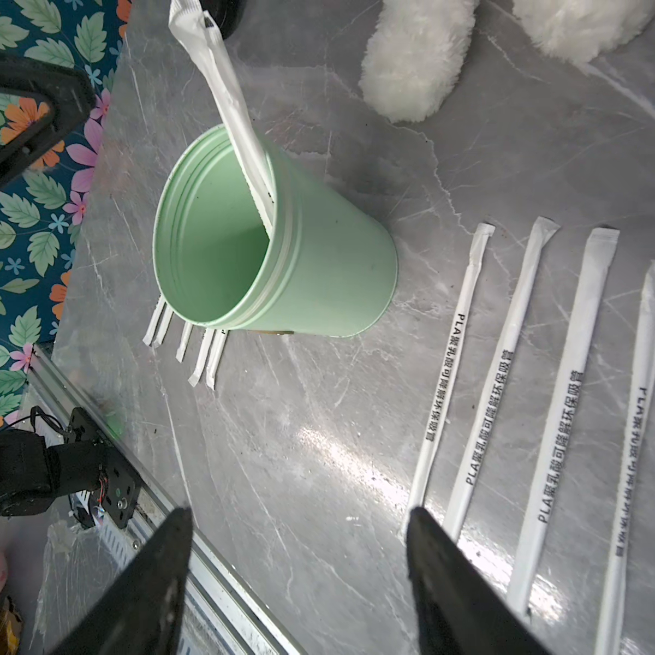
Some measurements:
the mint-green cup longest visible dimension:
18 cm
